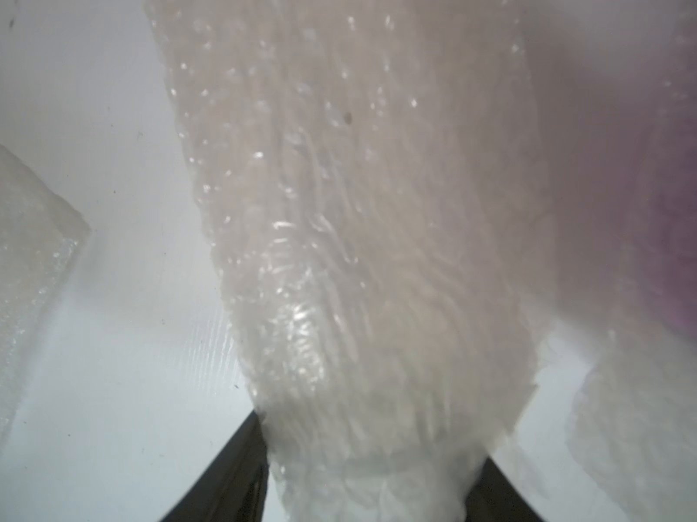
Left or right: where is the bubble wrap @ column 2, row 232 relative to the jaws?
That's left.
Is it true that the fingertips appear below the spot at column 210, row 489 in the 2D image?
No.
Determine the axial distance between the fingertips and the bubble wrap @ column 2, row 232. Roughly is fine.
0.13 metres forward.
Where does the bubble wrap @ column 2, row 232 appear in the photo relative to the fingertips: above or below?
The bubble wrap @ column 2, row 232 appears above the fingertips in the photo.
